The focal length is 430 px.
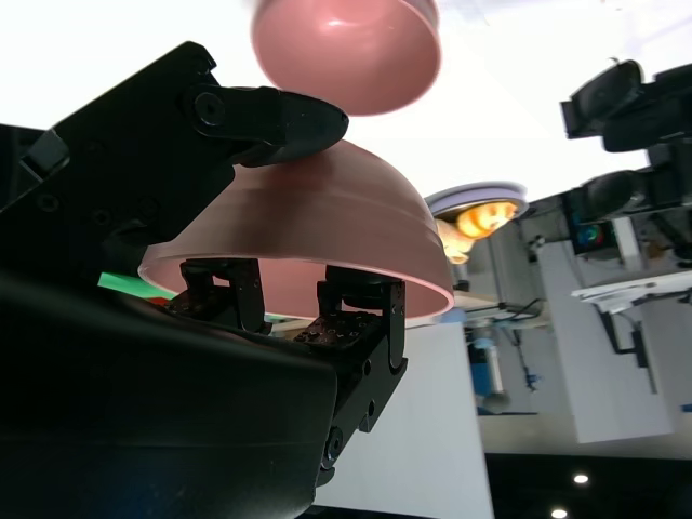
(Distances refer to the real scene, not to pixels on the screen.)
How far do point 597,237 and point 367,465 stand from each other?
1.785 m

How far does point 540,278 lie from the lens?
3.195 meters

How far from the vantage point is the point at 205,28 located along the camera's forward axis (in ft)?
1.080

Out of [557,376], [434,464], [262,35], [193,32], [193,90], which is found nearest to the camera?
[193,90]

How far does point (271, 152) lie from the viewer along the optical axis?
0.317 feet

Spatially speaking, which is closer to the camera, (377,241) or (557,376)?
(377,241)

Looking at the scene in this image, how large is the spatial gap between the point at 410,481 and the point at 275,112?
2364 millimetres

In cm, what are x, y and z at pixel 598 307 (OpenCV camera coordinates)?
(117.4, 21.4, 199.1)

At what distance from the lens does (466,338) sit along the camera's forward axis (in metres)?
2.360

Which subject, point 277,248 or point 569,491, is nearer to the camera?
point 277,248

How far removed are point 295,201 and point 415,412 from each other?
7.198 ft

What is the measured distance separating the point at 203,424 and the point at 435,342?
2.120 m

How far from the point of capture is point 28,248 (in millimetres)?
63

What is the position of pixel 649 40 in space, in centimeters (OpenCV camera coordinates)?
(27.8, -20.5, 39.0)

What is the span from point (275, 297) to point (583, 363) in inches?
129.40

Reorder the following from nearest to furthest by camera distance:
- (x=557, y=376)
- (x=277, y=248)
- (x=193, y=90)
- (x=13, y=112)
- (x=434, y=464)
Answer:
(x=193, y=90) → (x=277, y=248) → (x=13, y=112) → (x=434, y=464) → (x=557, y=376)

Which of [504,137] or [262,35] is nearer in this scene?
[262,35]

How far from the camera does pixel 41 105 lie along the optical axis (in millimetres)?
401

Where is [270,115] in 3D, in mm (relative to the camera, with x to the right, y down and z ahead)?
(-17, -32, 93)

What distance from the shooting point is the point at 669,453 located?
128.67 inches

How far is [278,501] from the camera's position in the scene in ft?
0.249

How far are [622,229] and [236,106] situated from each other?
2581mm

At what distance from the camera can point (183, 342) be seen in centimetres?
6.6
